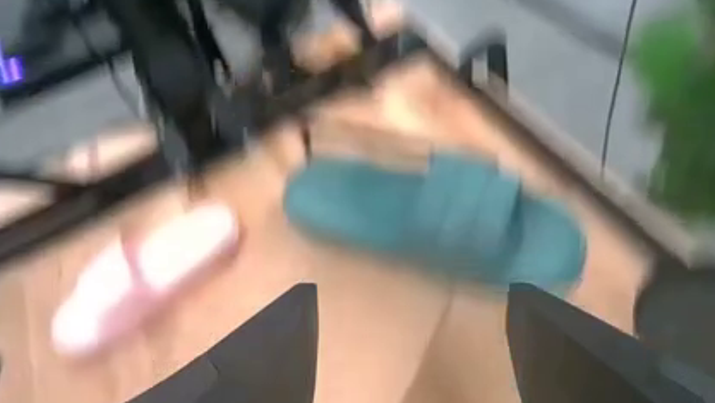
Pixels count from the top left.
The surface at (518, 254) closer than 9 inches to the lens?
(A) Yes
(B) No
B
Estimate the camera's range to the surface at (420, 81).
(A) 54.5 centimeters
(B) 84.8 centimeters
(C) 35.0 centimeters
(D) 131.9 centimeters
B
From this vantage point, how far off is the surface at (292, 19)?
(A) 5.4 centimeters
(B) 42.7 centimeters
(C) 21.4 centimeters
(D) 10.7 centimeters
B
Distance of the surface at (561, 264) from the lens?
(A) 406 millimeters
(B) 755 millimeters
A
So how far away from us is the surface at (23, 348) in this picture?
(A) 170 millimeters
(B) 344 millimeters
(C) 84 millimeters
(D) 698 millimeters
D
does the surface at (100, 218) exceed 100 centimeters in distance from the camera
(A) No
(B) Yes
A
